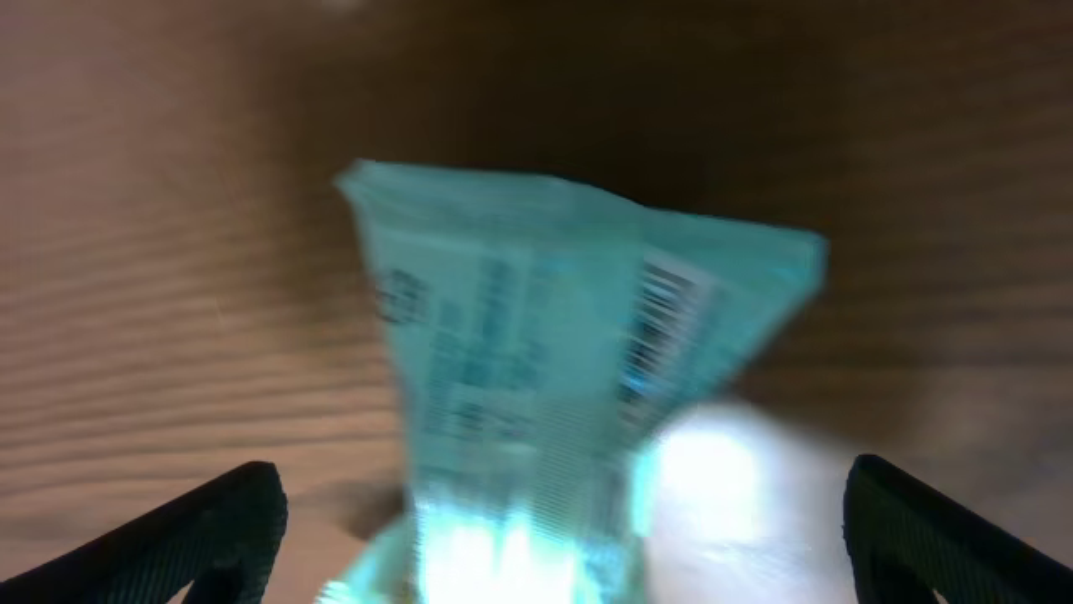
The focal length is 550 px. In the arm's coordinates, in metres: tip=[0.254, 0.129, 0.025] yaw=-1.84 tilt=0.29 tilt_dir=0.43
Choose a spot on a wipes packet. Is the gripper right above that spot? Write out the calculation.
Wipes packet: at (579, 304)
Going straight down, the gripper lands at: (537, 487)
Error right in the picture: about 0.006 m
Error up in the picture: about 0.034 m
Picture right, in the arm's axes = (cos(yaw), sin(yaw)) = (cos(-1.84), sin(-1.84)) = (-0.266, -0.964)
Picture up, in the arm's axes = (-sin(yaw), cos(yaw)) = (0.964, -0.266)
Move = error right * picture right + error up * picture up = 0.006 * (-0.266, -0.964) + 0.034 * (0.964, -0.266) = (0.031, -0.015) m
Goal = tip + move = (0.254, 0.129) + (0.031, -0.015) = (0.285, 0.114) m
Distance to move = sqrt(0.031^2 + (-0.015)^2) = 0.034 m
Lined up (within 0.02 m)? 0.034 >= 0.02, so no
